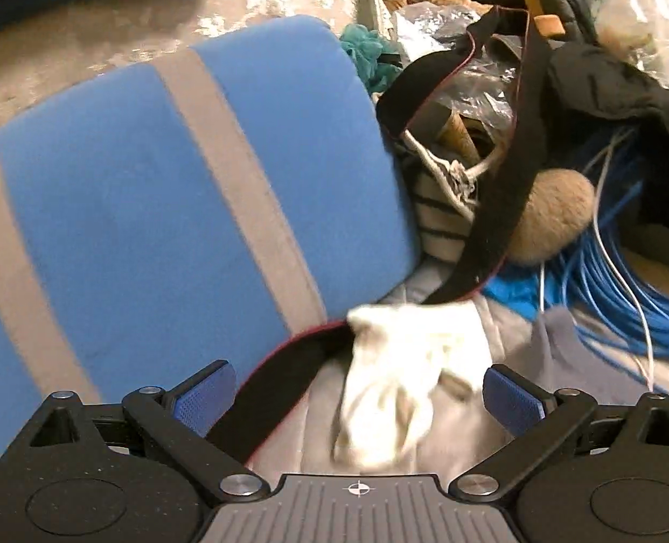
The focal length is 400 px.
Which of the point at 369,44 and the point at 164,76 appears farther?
the point at 369,44

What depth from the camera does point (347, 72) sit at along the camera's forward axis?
1.288 feet

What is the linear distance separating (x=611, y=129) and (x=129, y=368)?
0.526 metres

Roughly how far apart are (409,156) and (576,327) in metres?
0.256

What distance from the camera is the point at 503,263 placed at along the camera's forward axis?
0.415 meters

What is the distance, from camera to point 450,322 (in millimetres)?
343

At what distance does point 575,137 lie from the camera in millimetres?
377

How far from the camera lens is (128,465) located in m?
0.061

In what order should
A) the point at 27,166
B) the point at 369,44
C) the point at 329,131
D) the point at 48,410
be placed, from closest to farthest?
the point at 48,410
the point at 27,166
the point at 329,131
the point at 369,44

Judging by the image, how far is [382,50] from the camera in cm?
43.3

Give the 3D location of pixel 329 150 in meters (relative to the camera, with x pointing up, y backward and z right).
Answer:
(0.116, -0.375, -0.006)

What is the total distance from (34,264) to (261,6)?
404 millimetres

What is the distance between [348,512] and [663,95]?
508 mm

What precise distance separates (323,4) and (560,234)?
0.438 meters

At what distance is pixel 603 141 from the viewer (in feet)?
1.163

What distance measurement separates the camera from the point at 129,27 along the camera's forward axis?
1.143 ft

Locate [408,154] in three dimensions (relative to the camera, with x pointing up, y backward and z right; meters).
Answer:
(0.131, -0.430, 0.081)

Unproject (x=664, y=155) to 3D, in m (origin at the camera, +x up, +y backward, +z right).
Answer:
(0.120, -0.293, 0.333)

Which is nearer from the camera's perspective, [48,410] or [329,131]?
[48,410]

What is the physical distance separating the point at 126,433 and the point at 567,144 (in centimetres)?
47.1

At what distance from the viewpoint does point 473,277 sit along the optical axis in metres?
0.394

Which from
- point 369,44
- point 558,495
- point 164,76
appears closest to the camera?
point 558,495

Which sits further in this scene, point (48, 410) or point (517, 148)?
point (517, 148)
